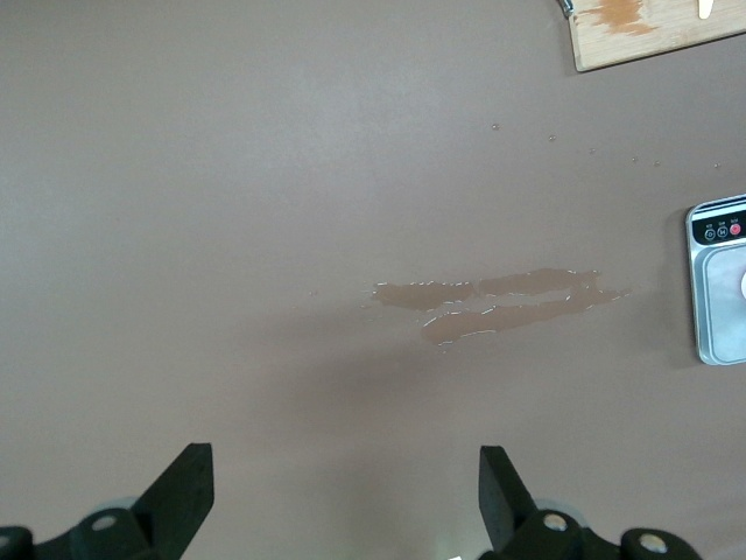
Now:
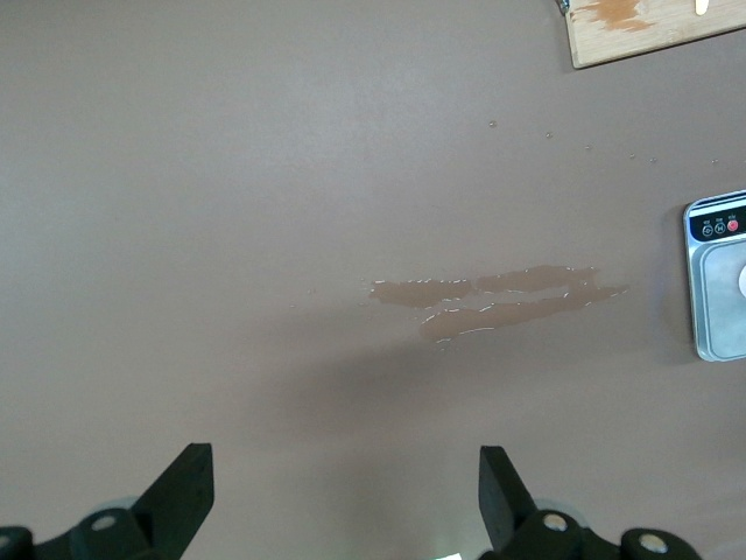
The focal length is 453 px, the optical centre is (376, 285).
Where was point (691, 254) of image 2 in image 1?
[694, 258]
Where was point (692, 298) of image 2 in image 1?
[695, 301]
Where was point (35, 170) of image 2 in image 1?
[37, 171]
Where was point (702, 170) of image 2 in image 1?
[704, 174]
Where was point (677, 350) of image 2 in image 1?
[679, 354]
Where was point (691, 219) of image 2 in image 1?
[694, 223]
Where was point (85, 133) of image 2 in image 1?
[88, 134]
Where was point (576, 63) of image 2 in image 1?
[579, 66]
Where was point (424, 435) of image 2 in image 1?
[426, 438]
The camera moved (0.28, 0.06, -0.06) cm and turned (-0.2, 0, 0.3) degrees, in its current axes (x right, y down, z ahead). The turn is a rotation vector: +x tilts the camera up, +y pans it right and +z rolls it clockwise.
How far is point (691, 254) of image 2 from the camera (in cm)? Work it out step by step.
In image 1: (694, 258)
Lens distortion: small
Without the rotation = (694, 258) rotated by (0.2, 0, -0.3) degrees = (694, 255)
Shift in x = 694 − 691 = 3 px, too small to triangulate
Estimated depth ≈ 53.6 cm
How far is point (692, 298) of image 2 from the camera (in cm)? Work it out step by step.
In image 1: (695, 301)
Lens distortion: small
Without the rotation = (695, 301) rotated by (0.2, 0, -0.3) degrees = (695, 298)
Shift in x = 695 − 692 = 3 px, too small to triangulate
Estimated depth ≈ 54.5 cm
